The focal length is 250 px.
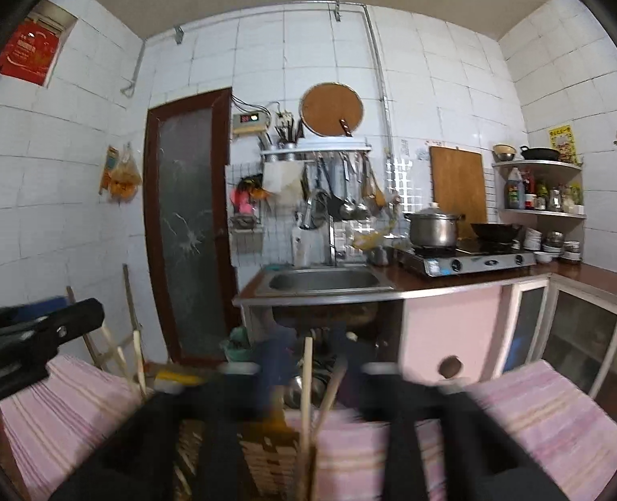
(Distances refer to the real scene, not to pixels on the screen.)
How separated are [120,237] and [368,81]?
1.946 m

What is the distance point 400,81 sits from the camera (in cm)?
124.1

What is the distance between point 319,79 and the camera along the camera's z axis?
124.9 cm

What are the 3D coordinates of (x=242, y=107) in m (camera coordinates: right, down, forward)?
(-0.393, -0.862, 1.273)

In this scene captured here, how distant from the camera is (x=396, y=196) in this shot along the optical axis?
1.287 m

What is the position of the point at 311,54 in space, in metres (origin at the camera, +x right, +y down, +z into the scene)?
(0.021, -1.253, 1.222)

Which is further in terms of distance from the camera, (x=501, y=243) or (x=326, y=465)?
(x=501, y=243)

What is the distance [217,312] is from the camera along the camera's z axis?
1463 mm

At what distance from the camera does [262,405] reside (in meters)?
0.068

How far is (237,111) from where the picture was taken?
1.276 meters

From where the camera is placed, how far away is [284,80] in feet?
4.103

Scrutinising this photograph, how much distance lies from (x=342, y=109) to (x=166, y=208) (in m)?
1.234

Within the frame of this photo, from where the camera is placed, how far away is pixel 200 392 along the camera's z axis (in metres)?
0.068

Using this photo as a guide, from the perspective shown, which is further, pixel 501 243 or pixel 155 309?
pixel 155 309

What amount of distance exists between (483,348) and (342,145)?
1301 mm

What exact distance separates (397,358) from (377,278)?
1.148ft

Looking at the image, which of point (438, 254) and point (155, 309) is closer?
point (438, 254)

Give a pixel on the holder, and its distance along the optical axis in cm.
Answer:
(274, 439), 13.7 cm
